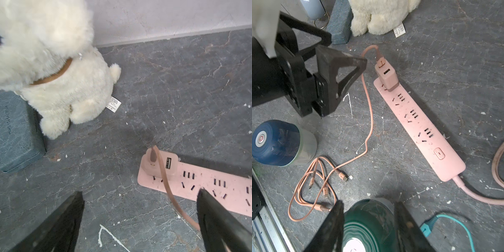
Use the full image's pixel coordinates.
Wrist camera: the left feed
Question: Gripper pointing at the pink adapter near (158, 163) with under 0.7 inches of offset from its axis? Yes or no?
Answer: no

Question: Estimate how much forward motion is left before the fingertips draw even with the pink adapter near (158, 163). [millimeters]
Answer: Around 67 millimeters forward.

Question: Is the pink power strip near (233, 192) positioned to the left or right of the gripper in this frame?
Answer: right

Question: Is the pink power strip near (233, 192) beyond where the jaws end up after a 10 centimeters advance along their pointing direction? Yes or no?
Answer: no

